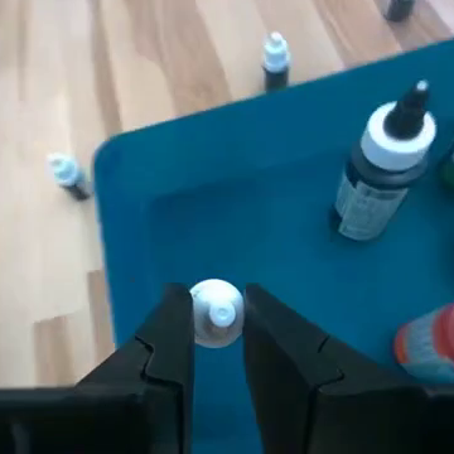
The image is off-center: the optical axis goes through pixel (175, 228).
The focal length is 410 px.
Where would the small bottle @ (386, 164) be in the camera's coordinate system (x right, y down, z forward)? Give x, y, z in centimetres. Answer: (9.3, -2.9, 18.2)
